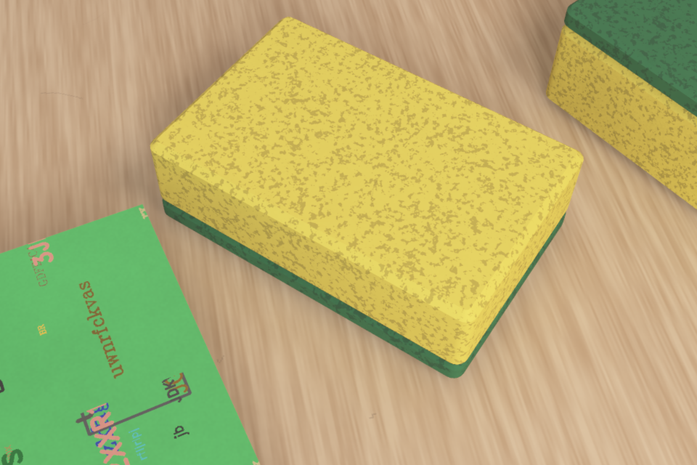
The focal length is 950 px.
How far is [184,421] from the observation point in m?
0.200

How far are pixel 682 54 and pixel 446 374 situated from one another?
0.106 metres

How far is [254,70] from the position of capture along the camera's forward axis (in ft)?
0.832

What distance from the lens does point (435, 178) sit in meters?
0.233

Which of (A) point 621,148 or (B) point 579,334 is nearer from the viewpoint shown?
(B) point 579,334

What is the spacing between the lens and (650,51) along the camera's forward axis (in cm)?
25.2

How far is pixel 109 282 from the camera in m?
0.220

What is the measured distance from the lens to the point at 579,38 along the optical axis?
0.265 m

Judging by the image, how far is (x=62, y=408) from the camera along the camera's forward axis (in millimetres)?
201

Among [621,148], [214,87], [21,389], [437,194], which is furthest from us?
[621,148]

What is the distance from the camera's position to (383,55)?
300 millimetres

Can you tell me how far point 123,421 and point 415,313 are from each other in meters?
0.069

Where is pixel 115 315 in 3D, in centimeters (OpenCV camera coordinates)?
(-5.3, 1.9, 21.5)

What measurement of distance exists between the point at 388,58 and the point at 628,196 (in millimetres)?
86

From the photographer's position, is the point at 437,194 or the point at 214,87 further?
the point at 214,87

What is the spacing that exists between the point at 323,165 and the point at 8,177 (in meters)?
0.095

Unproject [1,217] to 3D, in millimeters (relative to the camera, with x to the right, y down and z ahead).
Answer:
(-94, -4, 260)

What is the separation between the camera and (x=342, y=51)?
0.259 metres

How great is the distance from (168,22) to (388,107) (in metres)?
0.098

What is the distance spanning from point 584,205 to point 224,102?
103mm

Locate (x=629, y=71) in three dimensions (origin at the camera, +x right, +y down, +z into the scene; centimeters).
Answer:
(7.6, -4.3, 25.7)

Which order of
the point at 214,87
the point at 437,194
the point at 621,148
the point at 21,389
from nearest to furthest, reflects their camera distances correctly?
the point at 21,389 < the point at 437,194 < the point at 214,87 < the point at 621,148
